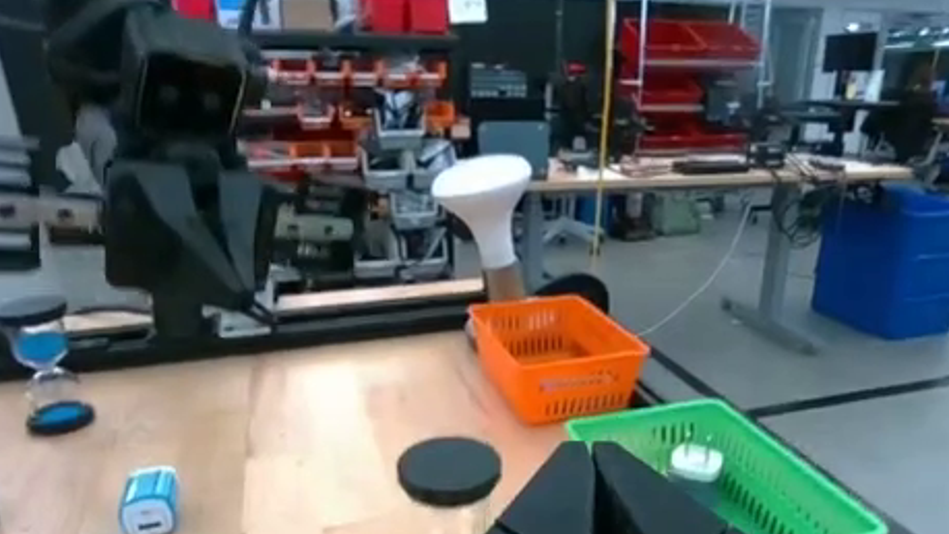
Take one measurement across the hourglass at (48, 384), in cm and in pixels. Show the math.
Physical size ≈ 11.1 cm
Edge pixels: (26, 299), (61, 433)
Apparent size = √((61 − 26)² + (433 − 299)²) = 138 px
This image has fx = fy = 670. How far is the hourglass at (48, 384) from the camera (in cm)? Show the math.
Distance = focal length × physical size / apparent size = 670 × 11.1 / 138 = 53.9 cm
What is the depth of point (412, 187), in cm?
239.6
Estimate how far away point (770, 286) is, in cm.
330.6
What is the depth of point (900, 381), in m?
2.810
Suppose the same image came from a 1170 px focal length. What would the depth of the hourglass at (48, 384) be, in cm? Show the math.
Distance = focal length × physical size / apparent size = 1170 × 11.1 / 138 = 94.1 cm
